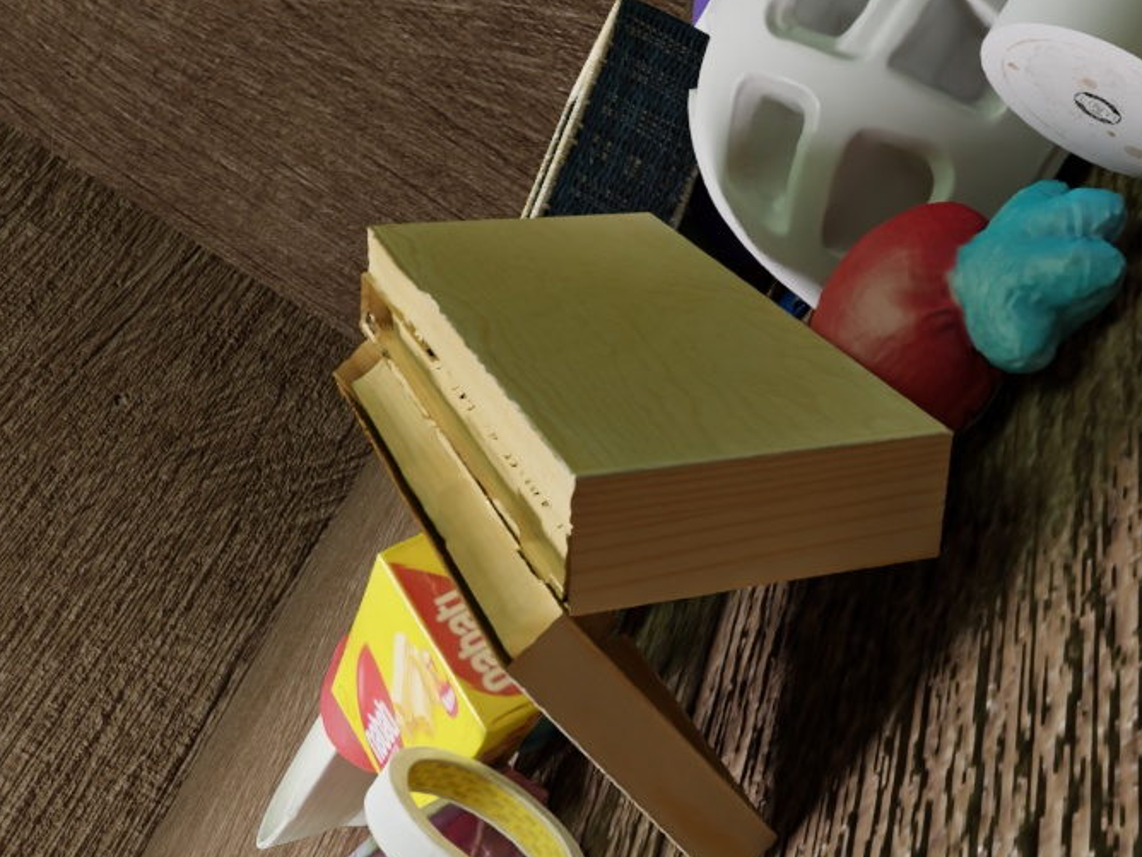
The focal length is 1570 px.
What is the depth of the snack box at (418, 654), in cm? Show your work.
Opposite edges: (376, 557), (508, 758)
Actual size ≈ 11.4 cm
Apparent size = sqrt((508 - 376)^2 + (758 - 557)^2) = 240 px
Distance from the camera = focal length * actual size / apparent size = 1570 * 11.4 / 240 = 74.6 cm
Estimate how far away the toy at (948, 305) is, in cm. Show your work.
Opposite edges: (1107, 189), (901, 395)
Actual size ≈ 10.1 cm
Apparent size = sqrt((1107 - 901)^2 + (395 - 189)^2) = 291 px
Distance from the camera = focal length * actual size / apparent size = 1570 * 10.1 / 291 = 54.5 cm
